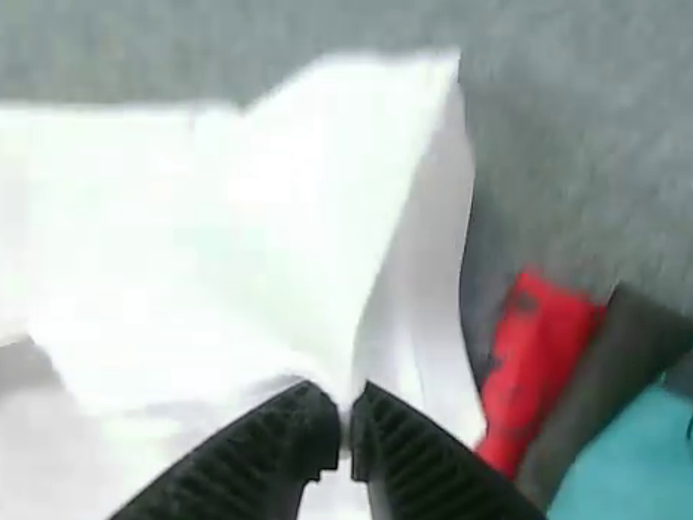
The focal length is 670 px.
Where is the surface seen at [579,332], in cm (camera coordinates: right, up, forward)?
(8.1, -2.5, 23.2)

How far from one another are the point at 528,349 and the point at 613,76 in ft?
0.358

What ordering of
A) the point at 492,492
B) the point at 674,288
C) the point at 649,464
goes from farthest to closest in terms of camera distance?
1. the point at 674,288
2. the point at 649,464
3. the point at 492,492

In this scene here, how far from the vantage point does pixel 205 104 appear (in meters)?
0.252

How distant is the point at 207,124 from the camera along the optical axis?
243 mm

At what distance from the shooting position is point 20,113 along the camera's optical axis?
24.6cm

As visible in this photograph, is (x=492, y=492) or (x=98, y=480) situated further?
(x=98, y=480)

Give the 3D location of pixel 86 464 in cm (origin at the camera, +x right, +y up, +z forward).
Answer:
(-8.5, -6.7, 22.4)

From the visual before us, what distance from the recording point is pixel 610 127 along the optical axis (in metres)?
0.252

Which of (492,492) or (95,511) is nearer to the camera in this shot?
(492,492)

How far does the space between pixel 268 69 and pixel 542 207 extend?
0.113 meters

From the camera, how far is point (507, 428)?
0.228m

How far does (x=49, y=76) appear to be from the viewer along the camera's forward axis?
25.3 centimetres

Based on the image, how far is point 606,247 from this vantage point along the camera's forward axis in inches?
9.82

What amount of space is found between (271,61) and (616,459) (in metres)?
0.182

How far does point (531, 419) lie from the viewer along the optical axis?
22.9cm

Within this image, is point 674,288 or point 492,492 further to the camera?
point 674,288

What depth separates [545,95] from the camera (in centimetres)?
25.3

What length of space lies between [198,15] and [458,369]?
0.159m

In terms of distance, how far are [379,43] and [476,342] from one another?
0.116m

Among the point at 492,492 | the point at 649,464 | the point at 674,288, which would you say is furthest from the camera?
the point at 674,288

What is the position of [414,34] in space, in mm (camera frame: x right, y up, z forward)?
(25, 84, 254)

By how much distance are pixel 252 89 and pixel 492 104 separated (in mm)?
89
